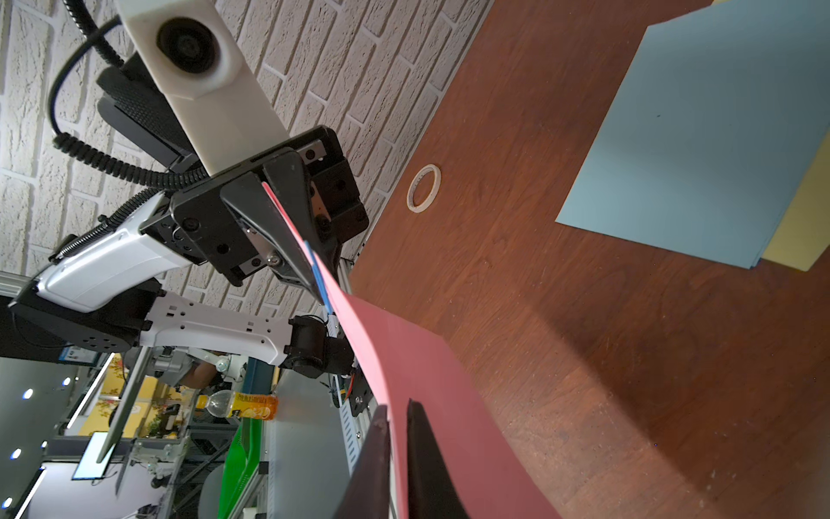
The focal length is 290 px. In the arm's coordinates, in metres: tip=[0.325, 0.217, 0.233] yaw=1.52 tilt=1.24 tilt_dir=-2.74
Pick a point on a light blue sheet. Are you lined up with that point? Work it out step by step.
Light blue sheet: at (713, 130)
Going straight down, the gripper lands at: (644, 438)
Gap right in the image ~ 0.119 m
Gap up in the image ~ 0.195 m
Image right, in the arm's axes = (cos(yaw), sin(yaw)) = (cos(1.52), sin(1.52)) = (0.051, 0.999)
Image up, in the arm's axes = (-sin(yaw), cos(yaw)) = (-0.999, 0.051)
Move = gap right * image right + gap up * image up = 0.119 * (0.051, 0.999) + 0.195 * (-0.999, 0.051) = (-0.189, 0.129) m
Target = tip + move = (0.325, 0.217) + (-0.189, 0.129) = (0.136, 0.346) m
Distance to move = sqrt((-0.189)**2 + 0.129**2) = 0.229 m
Lined up (within 0.02 m)? 0.229 >= 0.02, so no
